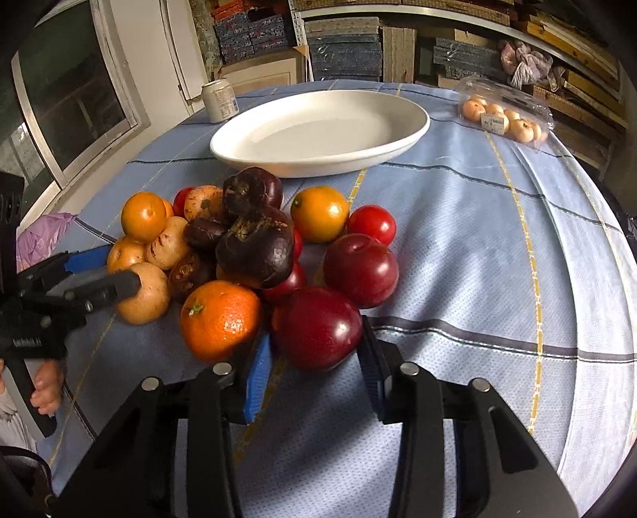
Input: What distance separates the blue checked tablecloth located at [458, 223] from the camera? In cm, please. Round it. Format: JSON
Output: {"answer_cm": 16}
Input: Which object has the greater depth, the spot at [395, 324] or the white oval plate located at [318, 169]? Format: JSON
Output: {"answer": "white oval plate located at [318, 169]"}
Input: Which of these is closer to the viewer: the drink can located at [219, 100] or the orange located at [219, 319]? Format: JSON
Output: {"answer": "orange"}
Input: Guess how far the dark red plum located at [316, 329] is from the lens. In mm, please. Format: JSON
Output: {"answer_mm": 96}
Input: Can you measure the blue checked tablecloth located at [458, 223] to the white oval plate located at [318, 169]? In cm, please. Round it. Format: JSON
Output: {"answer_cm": 12}
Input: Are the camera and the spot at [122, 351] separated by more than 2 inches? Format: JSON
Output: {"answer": true}
